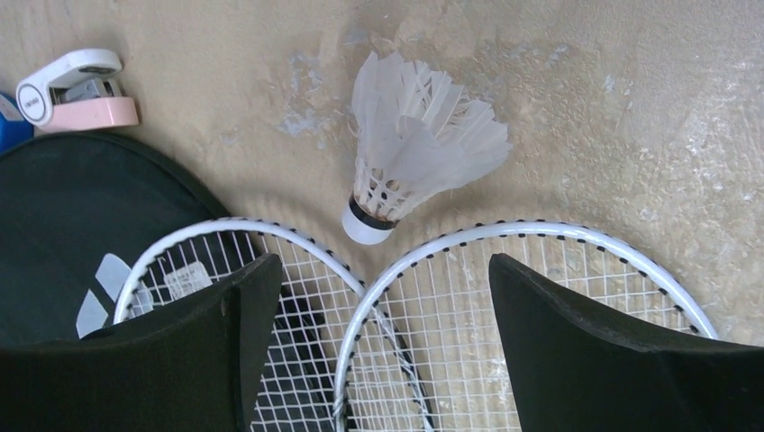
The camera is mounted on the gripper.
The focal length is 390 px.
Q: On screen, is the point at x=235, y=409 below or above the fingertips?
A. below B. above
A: A
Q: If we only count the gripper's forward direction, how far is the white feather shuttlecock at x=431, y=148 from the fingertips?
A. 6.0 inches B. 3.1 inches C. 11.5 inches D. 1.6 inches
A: D
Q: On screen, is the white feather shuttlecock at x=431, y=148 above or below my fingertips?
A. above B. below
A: A
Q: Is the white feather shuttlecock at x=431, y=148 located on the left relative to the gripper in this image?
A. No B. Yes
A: A
